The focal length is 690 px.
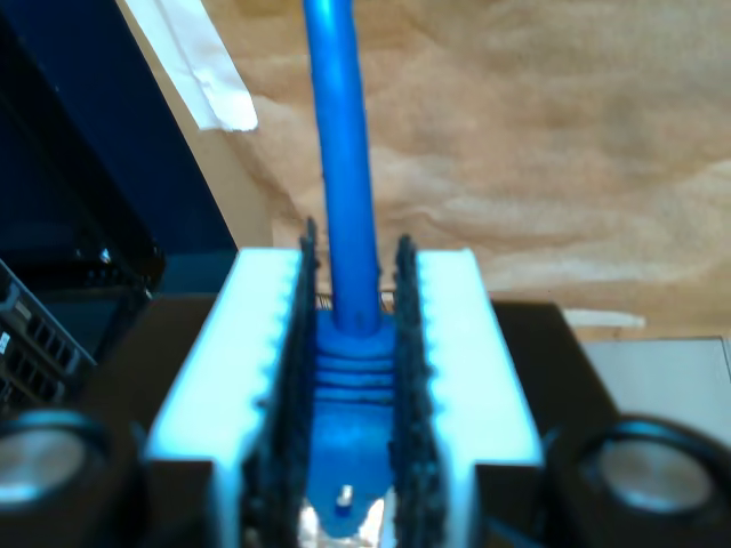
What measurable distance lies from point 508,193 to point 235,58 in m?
0.211

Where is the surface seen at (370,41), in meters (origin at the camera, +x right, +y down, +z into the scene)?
(-0.002, -0.139, 0.422)

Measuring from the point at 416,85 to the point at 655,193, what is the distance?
18.6 centimetres

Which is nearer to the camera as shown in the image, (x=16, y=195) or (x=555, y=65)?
(x=555, y=65)

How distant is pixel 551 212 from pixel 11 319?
0.375 meters

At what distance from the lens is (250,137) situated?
0.462m

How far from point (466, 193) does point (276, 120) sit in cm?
14.9

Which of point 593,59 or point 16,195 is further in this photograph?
point 16,195

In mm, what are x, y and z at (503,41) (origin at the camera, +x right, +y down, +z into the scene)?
(76, -136, 412)

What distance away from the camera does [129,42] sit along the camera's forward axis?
48.1 cm

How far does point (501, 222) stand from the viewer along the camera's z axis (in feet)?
1.728

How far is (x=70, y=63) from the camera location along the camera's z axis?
50.0 centimetres

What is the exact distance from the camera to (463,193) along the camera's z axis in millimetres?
509

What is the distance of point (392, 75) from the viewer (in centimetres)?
44.0

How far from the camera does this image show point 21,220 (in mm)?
617

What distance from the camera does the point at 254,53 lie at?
1.365 ft

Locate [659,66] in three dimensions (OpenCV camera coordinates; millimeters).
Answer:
(169, -121, 414)

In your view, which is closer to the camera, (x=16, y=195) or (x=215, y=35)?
(x=215, y=35)

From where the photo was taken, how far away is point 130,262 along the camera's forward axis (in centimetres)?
63.6

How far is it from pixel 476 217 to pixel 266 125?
0.173 m

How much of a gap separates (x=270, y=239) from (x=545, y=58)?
0.795ft
